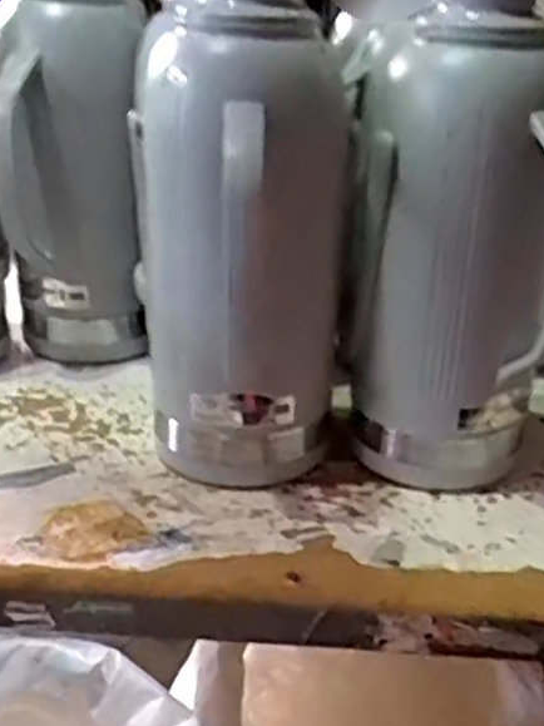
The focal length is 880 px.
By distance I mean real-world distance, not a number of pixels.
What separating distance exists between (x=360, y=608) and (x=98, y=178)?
48.1 cm

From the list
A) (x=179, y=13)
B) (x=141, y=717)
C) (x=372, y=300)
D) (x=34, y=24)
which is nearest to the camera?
(x=141, y=717)

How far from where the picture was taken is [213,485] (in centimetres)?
74.5

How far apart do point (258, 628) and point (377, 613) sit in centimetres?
9.0

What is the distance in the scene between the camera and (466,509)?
0.722 meters

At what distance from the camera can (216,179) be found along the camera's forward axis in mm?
607

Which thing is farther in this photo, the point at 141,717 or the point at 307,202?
the point at 307,202

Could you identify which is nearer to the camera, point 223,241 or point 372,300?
point 223,241

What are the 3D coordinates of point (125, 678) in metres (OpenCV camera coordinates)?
(-0.105, 0.225, 0.612)

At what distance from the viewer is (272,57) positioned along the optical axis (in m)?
0.629

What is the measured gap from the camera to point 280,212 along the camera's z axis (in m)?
0.731

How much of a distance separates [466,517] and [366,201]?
265 millimetres

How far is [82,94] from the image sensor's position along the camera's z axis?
2.710ft

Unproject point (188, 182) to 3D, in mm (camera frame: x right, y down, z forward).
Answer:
(-57, -123, 634)

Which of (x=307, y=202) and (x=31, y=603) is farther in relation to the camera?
(x=307, y=202)

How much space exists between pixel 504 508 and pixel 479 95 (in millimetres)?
325

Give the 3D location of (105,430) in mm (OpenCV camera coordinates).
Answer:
(-156, 64, 834)

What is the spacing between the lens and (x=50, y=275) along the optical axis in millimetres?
916

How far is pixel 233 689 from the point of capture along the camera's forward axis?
771mm

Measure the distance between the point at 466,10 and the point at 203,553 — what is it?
42.2 cm

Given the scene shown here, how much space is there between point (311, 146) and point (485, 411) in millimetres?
247

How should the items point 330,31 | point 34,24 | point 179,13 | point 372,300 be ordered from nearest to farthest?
point 179,13, point 372,300, point 34,24, point 330,31

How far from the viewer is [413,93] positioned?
0.646 metres
